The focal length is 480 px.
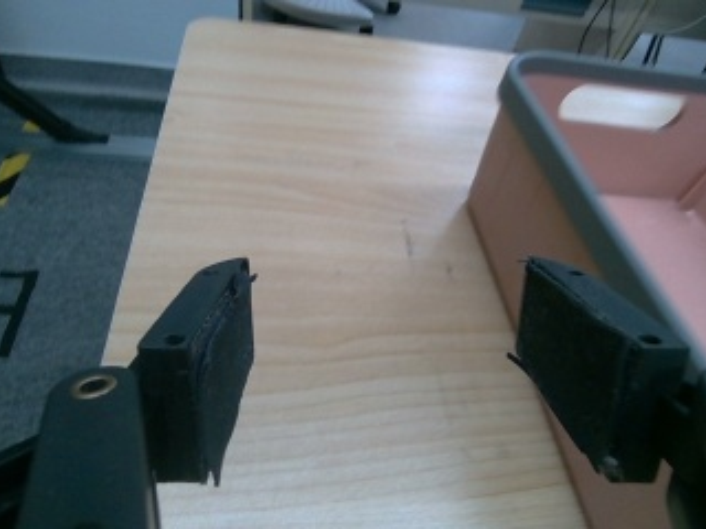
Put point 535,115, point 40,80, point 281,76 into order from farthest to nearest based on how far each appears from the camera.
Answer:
1. point 40,80
2. point 281,76
3. point 535,115

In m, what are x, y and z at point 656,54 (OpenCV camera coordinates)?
(1.150, -0.801, 1.848)

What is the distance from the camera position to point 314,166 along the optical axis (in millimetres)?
312

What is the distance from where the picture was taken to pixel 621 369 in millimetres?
72

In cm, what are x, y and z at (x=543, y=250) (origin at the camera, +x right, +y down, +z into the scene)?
(8.5, -0.6, 21.8)

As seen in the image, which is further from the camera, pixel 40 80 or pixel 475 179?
pixel 40 80

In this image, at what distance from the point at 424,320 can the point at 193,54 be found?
0.30 metres

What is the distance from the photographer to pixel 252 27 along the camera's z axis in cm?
43.9

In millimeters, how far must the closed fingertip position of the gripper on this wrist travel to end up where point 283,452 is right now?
103

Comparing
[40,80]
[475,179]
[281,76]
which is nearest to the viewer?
[475,179]

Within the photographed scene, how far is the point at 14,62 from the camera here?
1.19m

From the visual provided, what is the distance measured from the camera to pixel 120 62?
126.2 centimetres

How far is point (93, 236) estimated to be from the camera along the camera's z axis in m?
0.98

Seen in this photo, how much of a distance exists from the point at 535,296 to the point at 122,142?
1299 mm

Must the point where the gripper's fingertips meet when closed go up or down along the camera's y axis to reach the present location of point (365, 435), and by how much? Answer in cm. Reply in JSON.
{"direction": "down", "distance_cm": 6.3}

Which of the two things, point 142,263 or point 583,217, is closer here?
point 583,217

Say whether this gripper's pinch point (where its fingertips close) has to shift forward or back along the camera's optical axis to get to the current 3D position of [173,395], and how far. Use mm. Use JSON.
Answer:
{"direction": "back", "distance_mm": 46}

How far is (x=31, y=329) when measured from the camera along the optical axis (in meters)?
0.82

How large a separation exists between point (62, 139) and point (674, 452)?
53.15 inches

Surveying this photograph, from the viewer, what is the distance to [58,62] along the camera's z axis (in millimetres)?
1222

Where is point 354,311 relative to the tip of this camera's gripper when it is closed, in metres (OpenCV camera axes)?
(-0.005, 0.016, 0.124)

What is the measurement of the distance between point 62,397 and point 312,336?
16.5 centimetres

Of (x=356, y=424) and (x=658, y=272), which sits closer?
(x=356, y=424)

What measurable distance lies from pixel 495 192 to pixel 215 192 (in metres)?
0.16

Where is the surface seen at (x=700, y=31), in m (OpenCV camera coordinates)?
(1.031, -0.692, 1.451)

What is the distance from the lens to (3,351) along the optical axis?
2.565 feet

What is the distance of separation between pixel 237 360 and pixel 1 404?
85.3 centimetres
